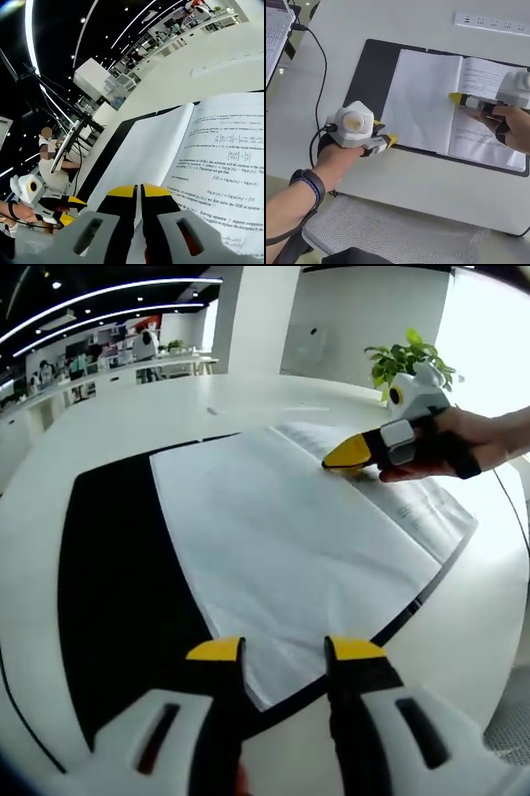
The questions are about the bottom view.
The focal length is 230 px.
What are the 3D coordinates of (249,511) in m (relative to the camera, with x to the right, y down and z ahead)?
(-0.013, -0.017, 0.203)

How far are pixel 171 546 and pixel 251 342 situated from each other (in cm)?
294.4

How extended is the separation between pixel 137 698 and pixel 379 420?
0.713 metres

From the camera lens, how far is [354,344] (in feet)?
6.619

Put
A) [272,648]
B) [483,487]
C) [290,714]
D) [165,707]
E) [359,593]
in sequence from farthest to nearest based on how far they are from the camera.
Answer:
[483,487]
[359,593]
[272,648]
[290,714]
[165,707]

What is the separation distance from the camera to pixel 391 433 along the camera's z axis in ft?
0.623

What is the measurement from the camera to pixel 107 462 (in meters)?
0.258

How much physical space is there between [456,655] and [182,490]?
0.938 feet

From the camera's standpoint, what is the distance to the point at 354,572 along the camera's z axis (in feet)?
0.534

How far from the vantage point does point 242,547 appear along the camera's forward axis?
0.571ft

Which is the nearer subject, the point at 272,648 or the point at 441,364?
the point at 272,648

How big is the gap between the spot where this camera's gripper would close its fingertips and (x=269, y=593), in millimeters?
40

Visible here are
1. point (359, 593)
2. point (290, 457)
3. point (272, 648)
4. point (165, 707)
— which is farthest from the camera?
point (290, 457)

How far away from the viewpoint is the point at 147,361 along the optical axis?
6.633 ft

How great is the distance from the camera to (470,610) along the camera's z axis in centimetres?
14.2

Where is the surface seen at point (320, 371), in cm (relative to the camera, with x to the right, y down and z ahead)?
(72.1, -220.8, 259.8)

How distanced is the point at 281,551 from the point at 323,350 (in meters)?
3.383

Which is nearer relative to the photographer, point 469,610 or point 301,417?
point 469,610

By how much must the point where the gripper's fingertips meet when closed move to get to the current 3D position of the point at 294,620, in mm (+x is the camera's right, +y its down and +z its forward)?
(4, -3, 21)

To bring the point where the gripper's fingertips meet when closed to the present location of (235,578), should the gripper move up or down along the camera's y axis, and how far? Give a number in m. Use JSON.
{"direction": "up", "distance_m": 0.027}

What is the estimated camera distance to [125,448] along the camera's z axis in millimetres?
286

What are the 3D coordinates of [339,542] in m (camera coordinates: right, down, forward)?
(0.060, 0.009, 0.182)

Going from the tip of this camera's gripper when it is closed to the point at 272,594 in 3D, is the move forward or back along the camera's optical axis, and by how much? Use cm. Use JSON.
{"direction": "forward", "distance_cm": 3.3}

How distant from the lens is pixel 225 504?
20.7cm

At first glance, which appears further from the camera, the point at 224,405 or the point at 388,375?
the point at 388,375

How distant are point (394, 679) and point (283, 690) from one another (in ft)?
0.218

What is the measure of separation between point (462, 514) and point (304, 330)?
357.5 centimetres
